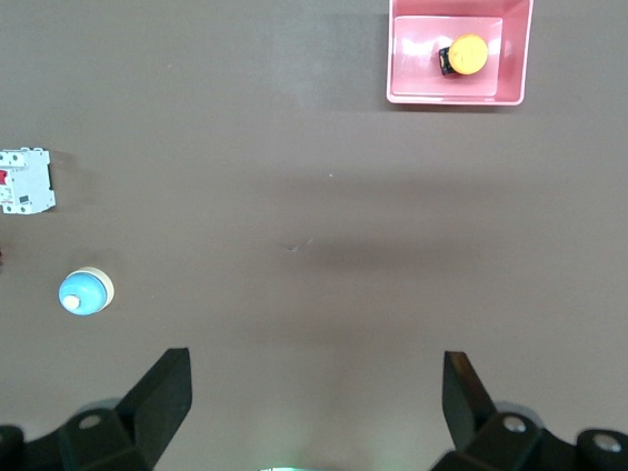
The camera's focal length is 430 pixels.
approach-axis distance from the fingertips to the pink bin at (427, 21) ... 14 in.
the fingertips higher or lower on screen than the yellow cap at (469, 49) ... Lower.
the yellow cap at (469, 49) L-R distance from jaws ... Right 5 in.
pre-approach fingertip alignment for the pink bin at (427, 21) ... Right 4 in / up 9 in.
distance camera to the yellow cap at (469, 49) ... 17 in.
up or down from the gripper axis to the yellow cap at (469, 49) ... Up.
